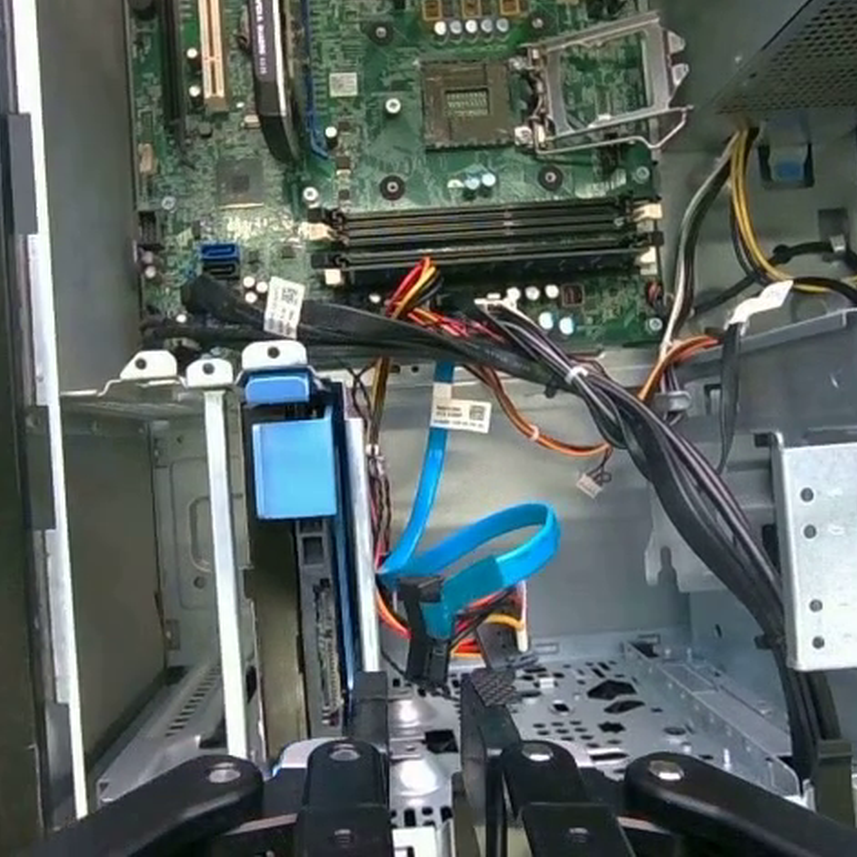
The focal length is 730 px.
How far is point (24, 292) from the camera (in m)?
0.184
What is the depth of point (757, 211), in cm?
35.3
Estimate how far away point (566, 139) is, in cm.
33.9
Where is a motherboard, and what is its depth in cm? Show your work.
Pixel: (339, 133)
Endpoints: (135, 166), (654, 166)
Span in the image = 654 - 135 = 519 px
Actual span: about 24.4 cm
Distance = focal length * actual span / span in the image = 730 * 24.4 / 519 = 34.3 cm
